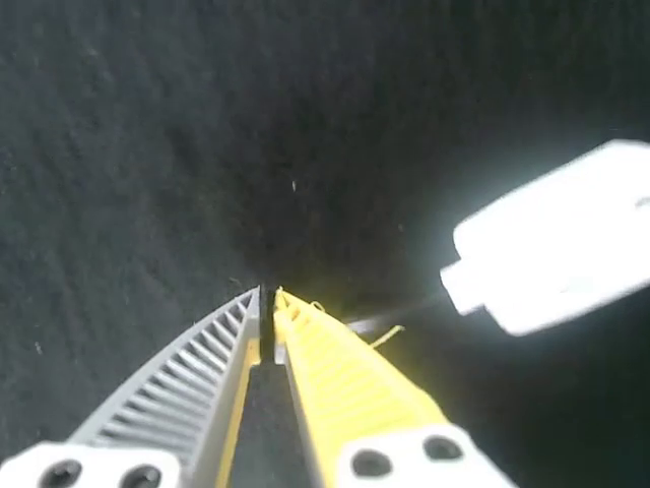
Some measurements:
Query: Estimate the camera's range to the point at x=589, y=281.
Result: Roughly 0.113 m.
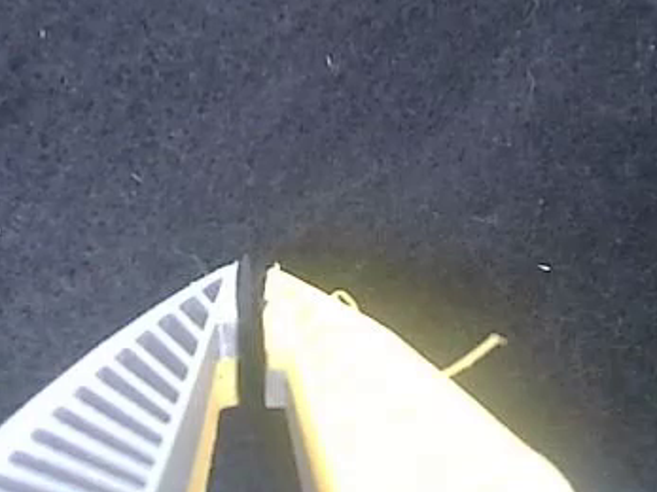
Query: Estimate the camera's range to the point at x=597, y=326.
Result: Roughly 0.143 m.
